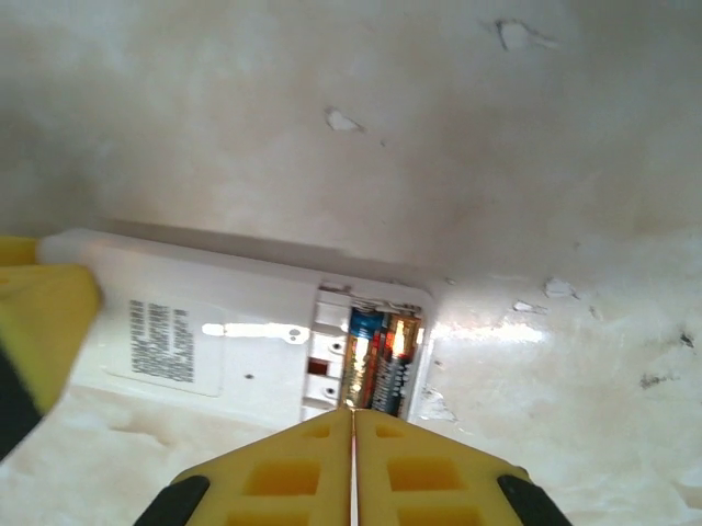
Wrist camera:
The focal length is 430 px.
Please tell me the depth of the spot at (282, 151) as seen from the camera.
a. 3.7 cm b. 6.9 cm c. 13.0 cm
c
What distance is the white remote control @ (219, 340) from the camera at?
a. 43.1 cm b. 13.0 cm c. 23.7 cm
b
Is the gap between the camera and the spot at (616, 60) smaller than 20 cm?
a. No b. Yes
b
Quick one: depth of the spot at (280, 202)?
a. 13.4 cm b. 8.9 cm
a
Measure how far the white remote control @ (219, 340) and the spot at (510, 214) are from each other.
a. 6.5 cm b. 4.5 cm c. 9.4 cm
c
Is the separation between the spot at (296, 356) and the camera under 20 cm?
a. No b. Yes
b
